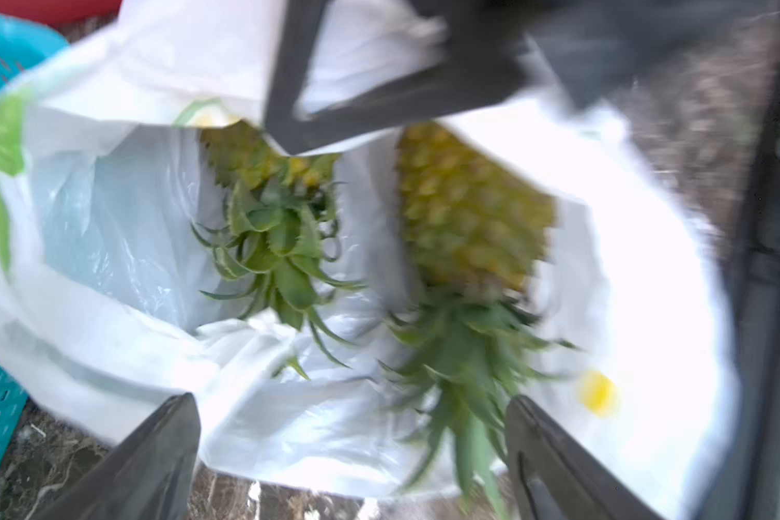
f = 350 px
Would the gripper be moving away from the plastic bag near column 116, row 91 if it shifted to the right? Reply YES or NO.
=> YES
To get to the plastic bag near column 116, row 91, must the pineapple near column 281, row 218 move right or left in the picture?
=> Left
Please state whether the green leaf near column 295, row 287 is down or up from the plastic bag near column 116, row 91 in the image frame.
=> Down
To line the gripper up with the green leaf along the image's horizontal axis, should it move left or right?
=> Left
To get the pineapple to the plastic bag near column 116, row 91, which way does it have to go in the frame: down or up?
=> Up
